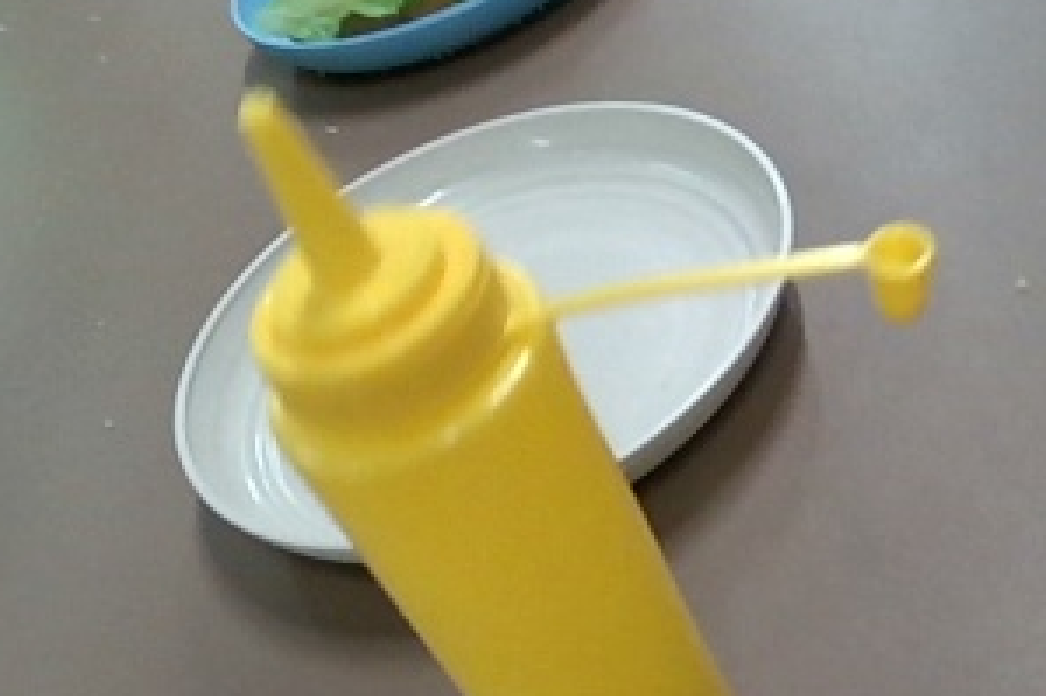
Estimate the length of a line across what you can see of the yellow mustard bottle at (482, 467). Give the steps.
True size ≈ 4.2 cm
Edge pixels: (349, 534), (590, 414)
Size in the image = √((590 − 349)² + (534 − 414)²) = 269 px
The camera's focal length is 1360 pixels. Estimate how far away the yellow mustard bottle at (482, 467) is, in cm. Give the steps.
Distance from the camera = focal length × true size / size in the image = 1360 × 4.2 / 269 = 21.2 cm
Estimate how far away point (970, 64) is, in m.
0.46
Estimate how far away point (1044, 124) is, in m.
0.43
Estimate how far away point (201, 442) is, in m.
0.41
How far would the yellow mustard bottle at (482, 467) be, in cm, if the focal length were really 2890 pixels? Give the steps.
Distance from the camera = focal length × true size / size in the image = 2890 × 4.2 / 269 = 45.1 cm
